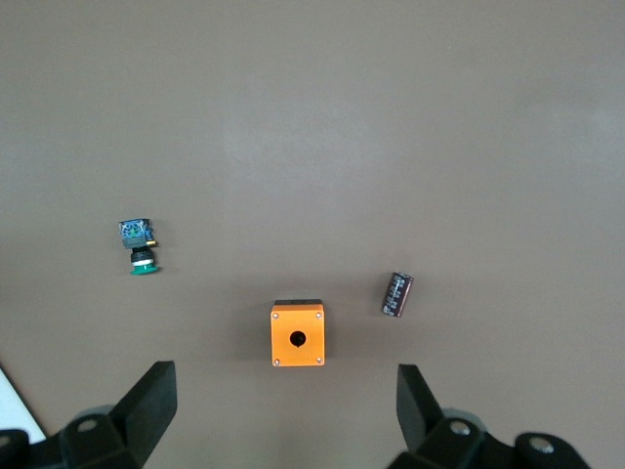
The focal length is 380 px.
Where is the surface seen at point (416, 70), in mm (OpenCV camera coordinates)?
(148, -240, 547)

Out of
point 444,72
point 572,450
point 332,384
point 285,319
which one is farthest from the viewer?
point 332,384

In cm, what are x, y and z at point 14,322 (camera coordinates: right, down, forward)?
(-45.6, 13.2, 56.8)

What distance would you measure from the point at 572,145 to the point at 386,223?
0.998ft

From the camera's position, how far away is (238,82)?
54.3cm

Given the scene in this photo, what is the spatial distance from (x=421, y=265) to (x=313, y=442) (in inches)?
12.85

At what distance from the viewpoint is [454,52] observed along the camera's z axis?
546 millimetres

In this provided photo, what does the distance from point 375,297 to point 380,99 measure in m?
0.29

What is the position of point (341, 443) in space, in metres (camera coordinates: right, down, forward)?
(0.042, 0.329, 0.596)

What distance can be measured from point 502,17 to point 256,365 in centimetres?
63.4

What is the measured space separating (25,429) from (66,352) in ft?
0.42

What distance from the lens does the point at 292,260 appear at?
568 millimetres

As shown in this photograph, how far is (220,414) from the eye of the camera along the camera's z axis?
588 mm

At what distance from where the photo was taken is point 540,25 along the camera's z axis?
54.5 centimetres

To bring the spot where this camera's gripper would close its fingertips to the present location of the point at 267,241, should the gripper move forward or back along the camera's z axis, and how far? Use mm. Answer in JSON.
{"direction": "forward", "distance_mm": 401}

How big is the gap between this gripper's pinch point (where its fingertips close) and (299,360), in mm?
372

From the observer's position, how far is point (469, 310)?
1.907ft

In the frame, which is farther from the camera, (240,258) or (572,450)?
(240,258)

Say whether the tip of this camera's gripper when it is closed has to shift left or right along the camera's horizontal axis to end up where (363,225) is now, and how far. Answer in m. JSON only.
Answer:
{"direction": "right", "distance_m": 0.084}

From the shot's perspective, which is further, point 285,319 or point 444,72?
point 444,72

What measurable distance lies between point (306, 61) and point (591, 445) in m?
0.75

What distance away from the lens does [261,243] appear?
0.56m

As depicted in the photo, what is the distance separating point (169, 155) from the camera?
1.807 feet

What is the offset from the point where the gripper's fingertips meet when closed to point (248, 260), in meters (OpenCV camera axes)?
(-0.089, -0.023, 0.403)

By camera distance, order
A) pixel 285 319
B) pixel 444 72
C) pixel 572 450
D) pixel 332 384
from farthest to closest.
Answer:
pixel 332 384 > pixel 444 72 > pixel 285 319 > pixel 572 450

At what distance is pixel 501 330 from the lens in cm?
58.6
